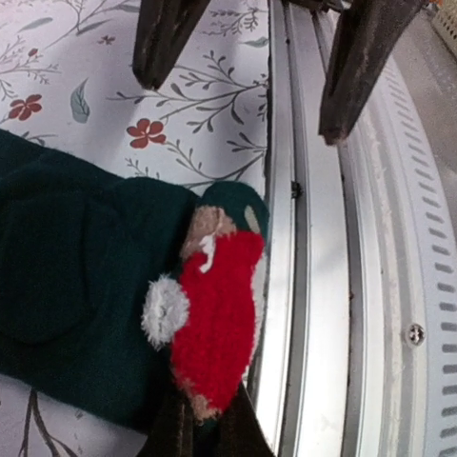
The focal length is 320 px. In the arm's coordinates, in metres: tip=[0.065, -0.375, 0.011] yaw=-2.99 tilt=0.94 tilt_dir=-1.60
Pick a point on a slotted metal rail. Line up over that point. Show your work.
Slotted metal rail: pixel (323, 286)
Going straight down, the gripper lands at: (206, 388)
Offset right in the image ~ 0.051 m
Offset up in the image ~ 0.039 m
Image right, in the arm's axes = (cos(yaw), sin(yaw)) = (cos(-2.99), sin(-2.99)) = (-0.989, -0.151)
Image up, in the arm's axes = (-sin(yaw), cos(yaw)) = (0.151, -0.989)
Move = offset right * image right + offset up * image up = 0.051 * (-0.989, -0.151) + 0.039 * (0.151, -0.989) = (-0.045, -0.046) m
Target = tip + move = (0.065, -0.375) + (-0.045, -0.046) = (0.020, -0.421) m
Length of the move = sqrt((-0.045)**2 + (-0.046)**2) = 0.064 m
Lined up before the move (within 0.02 m)? 0.064 >= 0.02, so no
